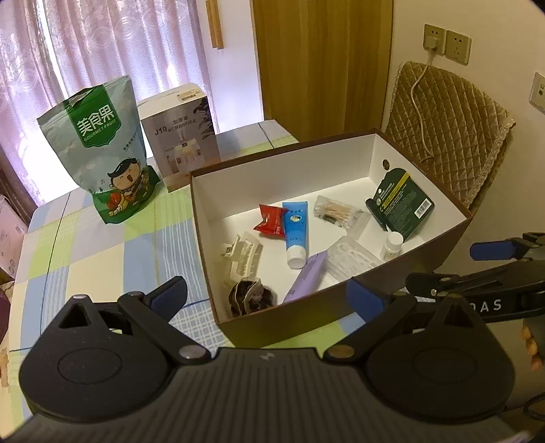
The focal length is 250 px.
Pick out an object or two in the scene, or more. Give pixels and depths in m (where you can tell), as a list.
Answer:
- snack bag [102, 153]: 0.376 m
- small white bottle [393, 245]: 0.328 m
- clear plastic case [351, 260]
- purple tube [304, 278]: 0.328 m
- checked tablecloth [102, 258]: 0.407 m
- humidifier carton [184, 136]: 0.451 m

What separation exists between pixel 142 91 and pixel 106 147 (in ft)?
3.466

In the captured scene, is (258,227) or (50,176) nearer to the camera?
(258,227)

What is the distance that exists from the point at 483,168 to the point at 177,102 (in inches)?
28.79

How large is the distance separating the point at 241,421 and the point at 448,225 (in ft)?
1.263

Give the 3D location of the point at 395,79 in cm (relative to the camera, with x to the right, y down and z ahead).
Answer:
(41.9, -45.0, 66.5)

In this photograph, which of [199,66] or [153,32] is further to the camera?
[199,66]

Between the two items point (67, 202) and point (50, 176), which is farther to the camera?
point (50, 176)

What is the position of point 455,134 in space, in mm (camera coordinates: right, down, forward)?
(522, -229, 535)

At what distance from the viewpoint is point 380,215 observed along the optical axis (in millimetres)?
408

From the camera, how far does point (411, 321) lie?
7.7 centimetres

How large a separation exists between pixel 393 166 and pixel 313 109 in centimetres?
42.4

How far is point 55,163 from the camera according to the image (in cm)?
110.6

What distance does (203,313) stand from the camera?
0.332 m

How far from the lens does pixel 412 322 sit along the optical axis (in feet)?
0.253

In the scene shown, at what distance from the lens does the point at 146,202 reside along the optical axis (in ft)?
1.645

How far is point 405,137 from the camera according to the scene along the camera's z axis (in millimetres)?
722

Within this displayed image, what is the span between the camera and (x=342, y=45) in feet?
2.008
